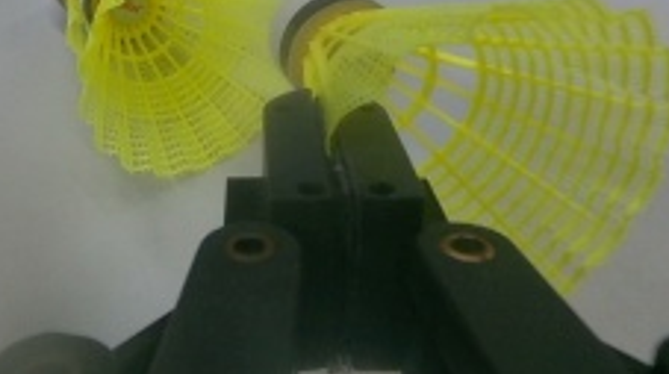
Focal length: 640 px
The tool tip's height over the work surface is 2.5in.
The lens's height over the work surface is 6.1in.
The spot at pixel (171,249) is 0.0in above the work surface.
